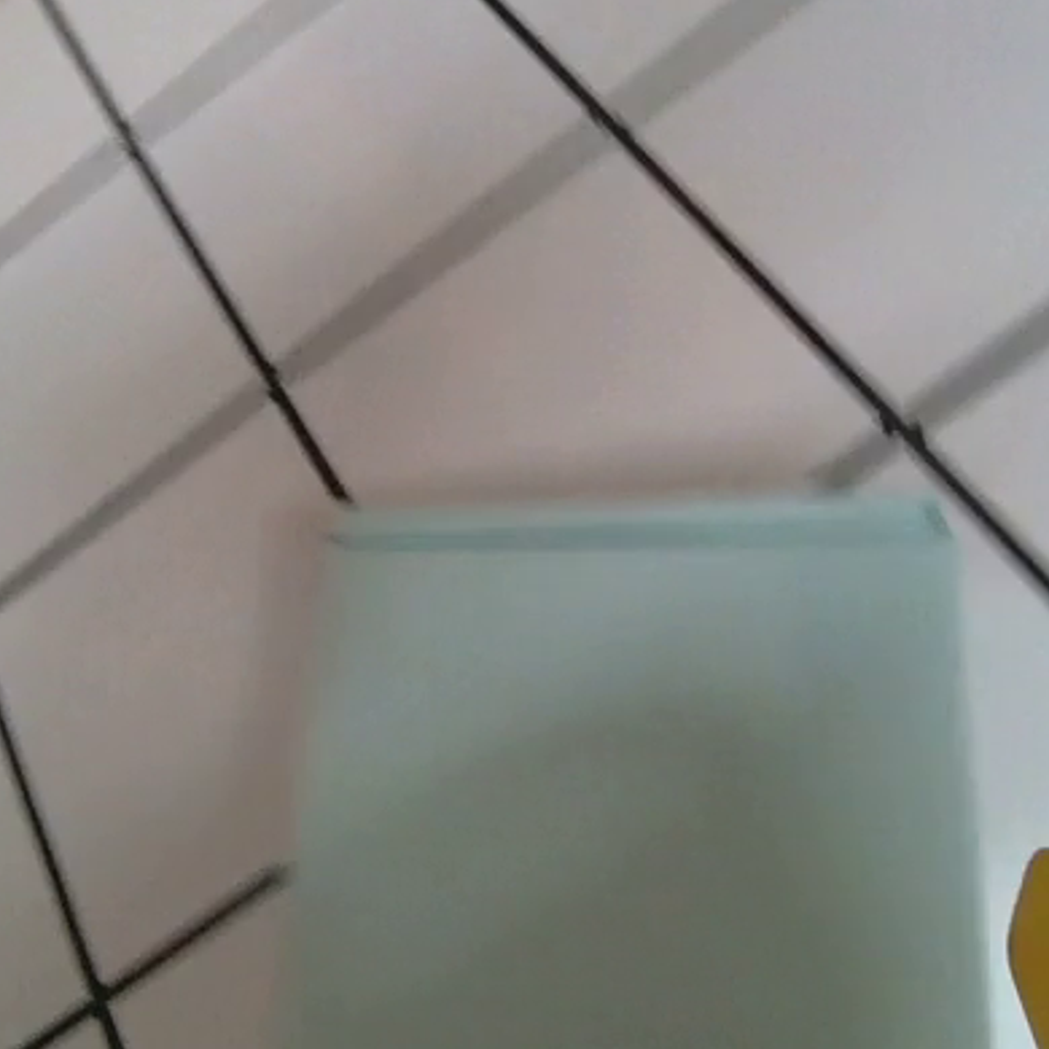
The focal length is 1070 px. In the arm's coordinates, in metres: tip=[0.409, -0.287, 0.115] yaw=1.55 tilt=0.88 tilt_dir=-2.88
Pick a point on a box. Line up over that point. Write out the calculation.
Box: at (636, 802)
Where the gripper would land: (676, 911)
Gap right in the picture: about -0.006 m
Gap up in the picture: about 0.019 m
Picture right, in the arm's axes = (cos(yaw), sin(yaw)) = (cos(1.55), sin(1.55)) = (0.021, 1.000)
Picture up, in the arm's axes = (-sin(yaw), cos(yaw)) = (-1.000, 0.021)
Move = gap right * picture right + gap up * picture up = -0.006 * (0.021, 1.000) + 0.019 * (-1.000, 0.021) = (-0.019, -0.006) m
Goal = tip + move = (0.409, -0.287) + (-0.019, -0.006) = (0.390, -0.293) m
Distance to move = sqrt((-0.019)^2 + (-0.006)^2) = 0.01992 m
Lined up before the move (within 0.02 m)? 0.01992 < 0.02, so yes
